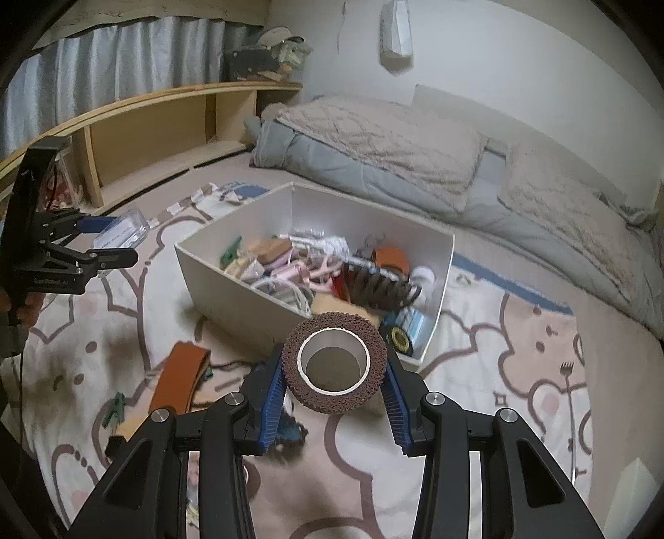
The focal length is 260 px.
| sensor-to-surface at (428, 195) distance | 69 cm |
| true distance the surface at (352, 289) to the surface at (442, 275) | 13 cm |
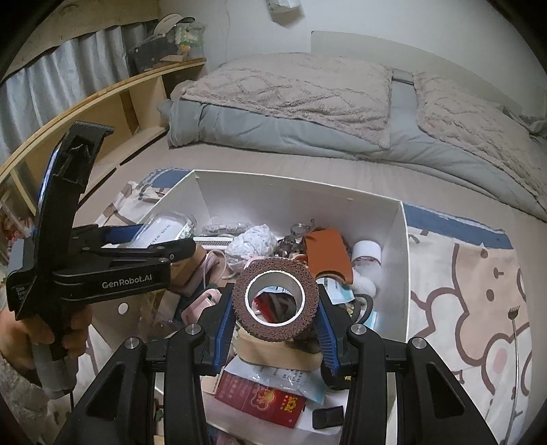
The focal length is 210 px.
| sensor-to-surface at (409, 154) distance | 49 cm |
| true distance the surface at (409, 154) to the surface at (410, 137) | 5 cm |
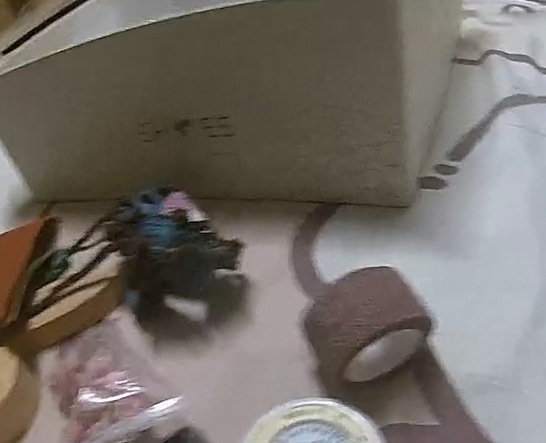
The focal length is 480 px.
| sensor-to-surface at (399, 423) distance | 16 cm |
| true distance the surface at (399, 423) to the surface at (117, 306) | 15 cm |
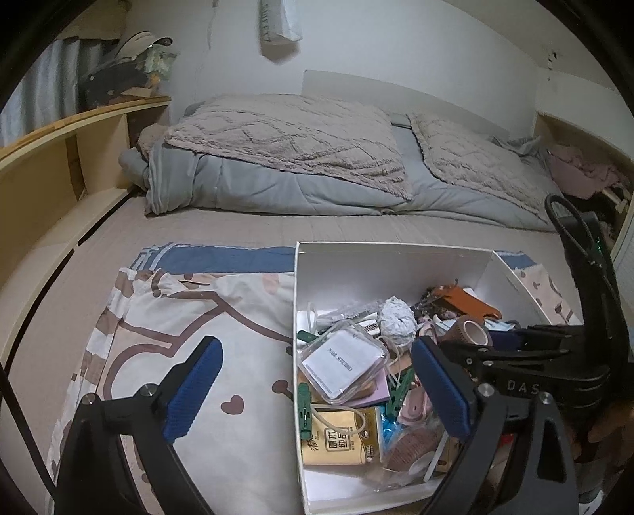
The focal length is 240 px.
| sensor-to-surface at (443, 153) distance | 69 cm |
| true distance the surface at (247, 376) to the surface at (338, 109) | 83 cm |
